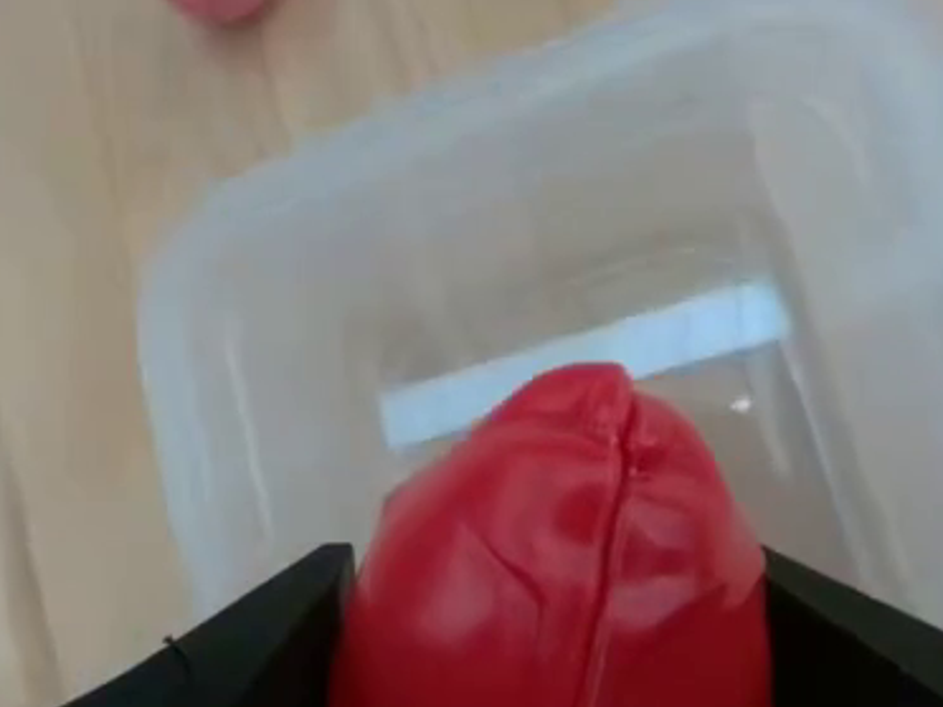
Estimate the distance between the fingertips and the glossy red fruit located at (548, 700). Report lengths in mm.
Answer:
40
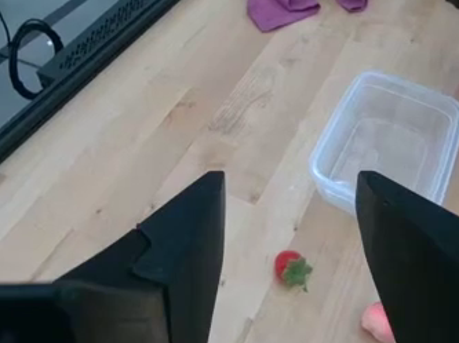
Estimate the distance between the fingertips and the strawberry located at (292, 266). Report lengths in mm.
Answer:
292
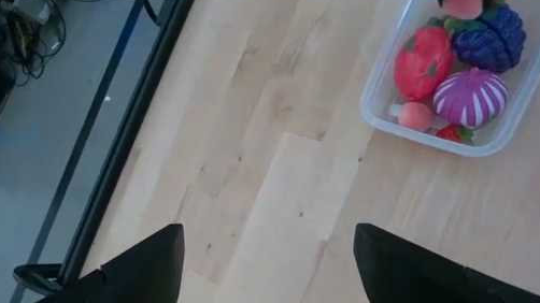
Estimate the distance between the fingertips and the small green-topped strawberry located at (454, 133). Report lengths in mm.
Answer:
275
